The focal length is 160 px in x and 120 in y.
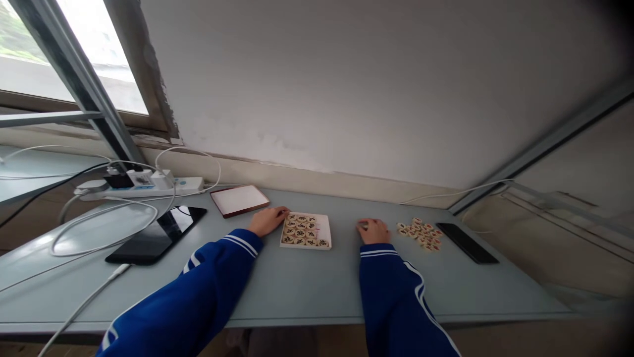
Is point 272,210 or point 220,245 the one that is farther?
point 272,210

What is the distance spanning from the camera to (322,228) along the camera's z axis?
0.42 meters

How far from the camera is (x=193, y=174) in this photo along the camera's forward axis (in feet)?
1.69

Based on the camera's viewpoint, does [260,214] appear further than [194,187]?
No

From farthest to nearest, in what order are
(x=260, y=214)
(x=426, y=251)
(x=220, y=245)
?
(x=426, y=251) → (x=260, y=214) → (x=220, y=245)

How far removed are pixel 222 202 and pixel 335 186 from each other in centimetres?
34.6

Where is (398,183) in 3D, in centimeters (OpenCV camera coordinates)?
(30.7, 1.8, 58.4)

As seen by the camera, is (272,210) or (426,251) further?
(426,251)

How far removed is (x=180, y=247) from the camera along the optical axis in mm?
304

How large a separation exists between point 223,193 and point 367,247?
0.43m

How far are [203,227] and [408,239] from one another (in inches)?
21.19

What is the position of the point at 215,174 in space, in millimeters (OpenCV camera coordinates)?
(-325, -23, 502)

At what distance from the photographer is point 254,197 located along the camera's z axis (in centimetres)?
45.6

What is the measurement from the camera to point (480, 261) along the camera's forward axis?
1.389 feet

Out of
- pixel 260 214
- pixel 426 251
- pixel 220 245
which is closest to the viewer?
pixel 220 245

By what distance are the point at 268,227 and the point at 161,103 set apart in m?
0.46

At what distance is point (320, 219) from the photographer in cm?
44.1

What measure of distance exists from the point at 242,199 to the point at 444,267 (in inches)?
22.71

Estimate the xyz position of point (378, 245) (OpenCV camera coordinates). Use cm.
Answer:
(14.4, 19.9, 35.9)

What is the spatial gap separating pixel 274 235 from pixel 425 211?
0.63 m

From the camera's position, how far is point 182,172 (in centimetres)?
52.0

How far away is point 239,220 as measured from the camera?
38.7 centimetres

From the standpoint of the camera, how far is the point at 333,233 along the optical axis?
43.9 cm
